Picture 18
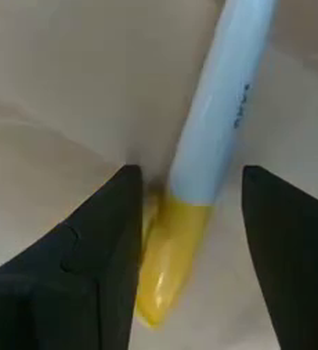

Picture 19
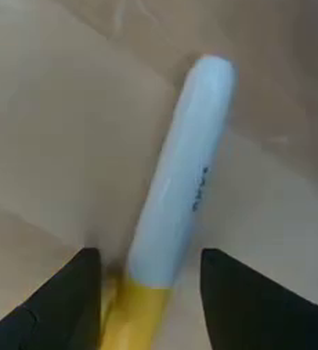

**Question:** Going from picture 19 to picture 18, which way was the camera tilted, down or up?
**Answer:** down

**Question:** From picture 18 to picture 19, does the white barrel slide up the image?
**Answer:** no

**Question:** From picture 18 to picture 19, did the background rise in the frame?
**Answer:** no

